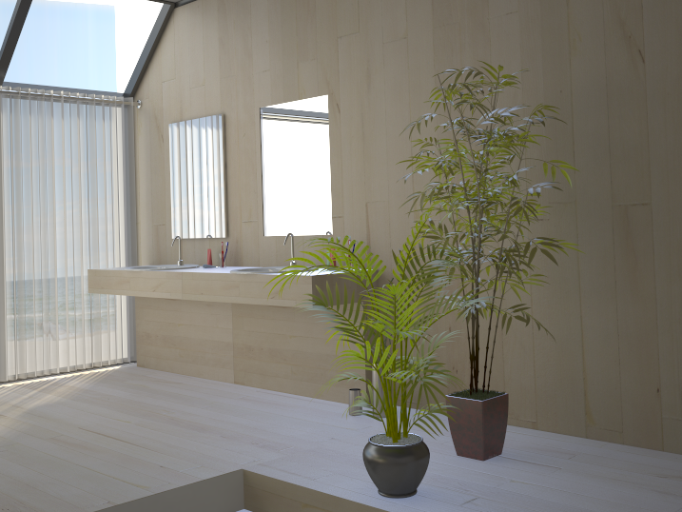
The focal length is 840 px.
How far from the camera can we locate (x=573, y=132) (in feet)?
13.1

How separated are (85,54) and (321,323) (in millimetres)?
12777

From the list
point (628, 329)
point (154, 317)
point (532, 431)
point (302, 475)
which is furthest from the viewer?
point (154, 317)

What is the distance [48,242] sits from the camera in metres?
6.13

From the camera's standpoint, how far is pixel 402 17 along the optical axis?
15.4 ft

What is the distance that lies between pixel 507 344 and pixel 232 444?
146 cm

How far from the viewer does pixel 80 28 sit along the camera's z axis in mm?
16016

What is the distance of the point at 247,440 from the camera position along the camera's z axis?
4.20m

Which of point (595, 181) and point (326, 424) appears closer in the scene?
point (595, 181)

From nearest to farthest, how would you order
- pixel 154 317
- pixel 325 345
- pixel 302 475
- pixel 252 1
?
pixel 302 475
pixel 325 345
pixel 252 1
pixel 154 317

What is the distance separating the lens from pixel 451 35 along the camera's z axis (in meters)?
4.46

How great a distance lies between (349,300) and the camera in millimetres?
4759

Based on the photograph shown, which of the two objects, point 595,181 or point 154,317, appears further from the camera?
point 154,317

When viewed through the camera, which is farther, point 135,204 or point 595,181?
point 135,204

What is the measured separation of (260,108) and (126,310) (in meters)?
2.05

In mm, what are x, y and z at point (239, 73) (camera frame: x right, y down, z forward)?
(-703, -1257, 5728)

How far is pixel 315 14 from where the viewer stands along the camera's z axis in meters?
5.18

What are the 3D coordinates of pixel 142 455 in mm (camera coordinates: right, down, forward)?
(-928, 926, 3981)

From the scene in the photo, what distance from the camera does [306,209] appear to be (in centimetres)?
533

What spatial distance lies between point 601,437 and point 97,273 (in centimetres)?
374

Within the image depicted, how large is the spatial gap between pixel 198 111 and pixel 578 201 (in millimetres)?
3099

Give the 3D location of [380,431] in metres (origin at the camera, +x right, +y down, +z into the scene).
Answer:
(0.20, 0.88, 4.30)

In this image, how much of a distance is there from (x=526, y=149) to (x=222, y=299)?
2164mm
